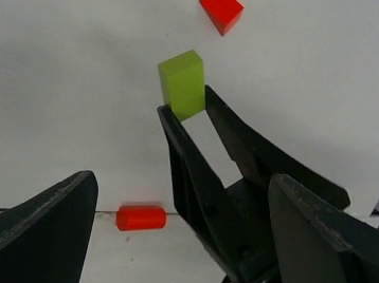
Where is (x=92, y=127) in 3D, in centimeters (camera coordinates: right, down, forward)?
(-8.8, -1.3, 37.9)

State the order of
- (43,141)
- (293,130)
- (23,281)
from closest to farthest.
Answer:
1. (23,281)
2. (43,141)
3. (293,130)

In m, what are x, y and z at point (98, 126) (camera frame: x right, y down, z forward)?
(-0.084, -0.014, 0.381)

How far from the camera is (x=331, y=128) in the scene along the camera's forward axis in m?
0.585

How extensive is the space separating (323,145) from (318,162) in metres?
0.031

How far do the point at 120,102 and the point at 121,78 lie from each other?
0.075 ft

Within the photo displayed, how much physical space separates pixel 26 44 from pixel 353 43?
393 mm

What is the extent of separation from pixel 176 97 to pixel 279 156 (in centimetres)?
7.3

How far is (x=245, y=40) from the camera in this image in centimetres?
42.4

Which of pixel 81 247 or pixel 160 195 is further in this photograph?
pixel 160 195

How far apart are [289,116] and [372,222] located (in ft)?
1.404

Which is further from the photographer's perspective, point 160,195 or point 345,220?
point 160,195

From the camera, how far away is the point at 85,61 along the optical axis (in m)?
0.345

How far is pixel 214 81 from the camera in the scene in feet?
1.406

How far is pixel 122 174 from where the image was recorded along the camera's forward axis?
0.424 metres

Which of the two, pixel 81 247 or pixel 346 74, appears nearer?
pixel 81 247

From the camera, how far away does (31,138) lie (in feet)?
1.157

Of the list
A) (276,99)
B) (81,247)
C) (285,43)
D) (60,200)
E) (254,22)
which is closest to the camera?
(60,200)

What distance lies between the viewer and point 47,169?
375mm

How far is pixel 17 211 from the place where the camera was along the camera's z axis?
0.104 meters

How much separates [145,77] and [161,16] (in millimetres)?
57

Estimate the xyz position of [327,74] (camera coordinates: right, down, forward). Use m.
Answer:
(0.176, -0.085, 0.520)

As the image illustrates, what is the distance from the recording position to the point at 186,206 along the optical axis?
28.3 centimetres
